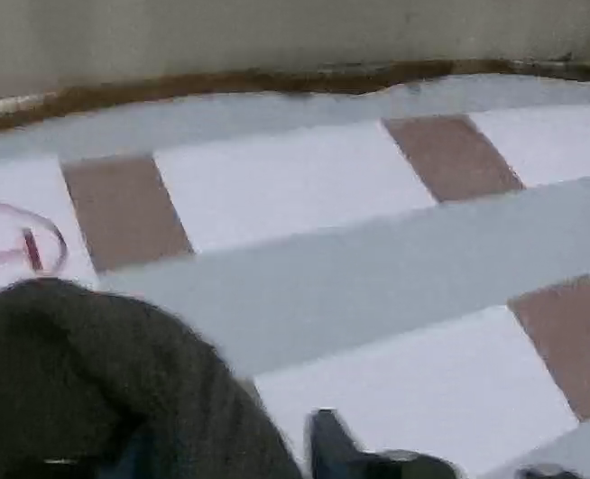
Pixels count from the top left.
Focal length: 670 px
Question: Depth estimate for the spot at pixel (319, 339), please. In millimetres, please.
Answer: 287

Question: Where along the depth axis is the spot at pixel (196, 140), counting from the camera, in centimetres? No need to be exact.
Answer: 35

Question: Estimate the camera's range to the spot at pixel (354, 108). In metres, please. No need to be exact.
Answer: 0.40

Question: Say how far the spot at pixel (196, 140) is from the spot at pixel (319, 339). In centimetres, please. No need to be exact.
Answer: 13

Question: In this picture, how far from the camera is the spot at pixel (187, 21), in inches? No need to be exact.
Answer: 14

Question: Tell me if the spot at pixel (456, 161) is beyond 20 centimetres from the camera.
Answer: Yes

